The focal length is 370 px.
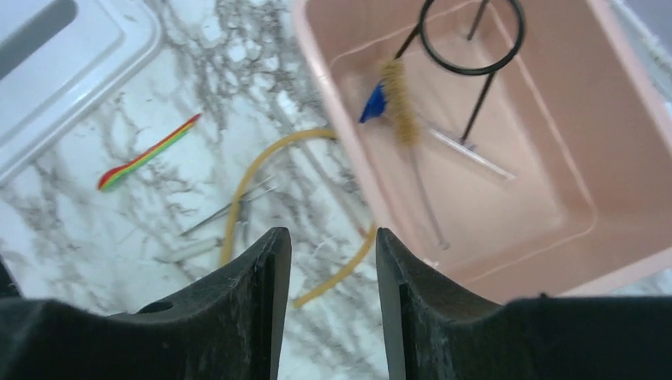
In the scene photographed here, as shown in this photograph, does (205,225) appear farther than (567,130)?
Yes

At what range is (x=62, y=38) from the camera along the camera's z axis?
0.440 m

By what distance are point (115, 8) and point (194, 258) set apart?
31.1 cm

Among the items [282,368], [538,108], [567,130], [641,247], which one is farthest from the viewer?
[282,368]

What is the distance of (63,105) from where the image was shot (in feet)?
1.424

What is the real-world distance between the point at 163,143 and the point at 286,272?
34.7 centimetres

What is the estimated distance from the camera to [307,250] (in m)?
0.402

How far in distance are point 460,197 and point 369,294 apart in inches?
5.56

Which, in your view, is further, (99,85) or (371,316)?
(99,85)

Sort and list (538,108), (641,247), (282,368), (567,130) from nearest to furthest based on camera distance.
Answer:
(641,247), (567,130), (538,108), (282,368)

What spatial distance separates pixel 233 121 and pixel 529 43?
314 mm

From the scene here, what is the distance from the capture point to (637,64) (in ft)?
0.821

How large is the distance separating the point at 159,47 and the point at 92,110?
110mm

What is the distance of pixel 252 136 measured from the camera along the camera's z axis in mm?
422

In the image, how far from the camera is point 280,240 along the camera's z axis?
0.128 metres

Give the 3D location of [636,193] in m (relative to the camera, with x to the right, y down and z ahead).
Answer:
(0.237, 0.003, 0.284)

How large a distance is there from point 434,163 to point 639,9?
28.8cm

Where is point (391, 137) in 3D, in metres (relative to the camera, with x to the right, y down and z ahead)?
(0.061, -0.058, 0.405)

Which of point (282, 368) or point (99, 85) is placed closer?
point (282, 368)

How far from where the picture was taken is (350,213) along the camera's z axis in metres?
0.402

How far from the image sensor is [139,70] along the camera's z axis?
0.443 m

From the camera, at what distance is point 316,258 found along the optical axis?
1.313 ft

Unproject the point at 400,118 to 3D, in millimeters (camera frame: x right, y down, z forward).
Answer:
(63, -70, 360)
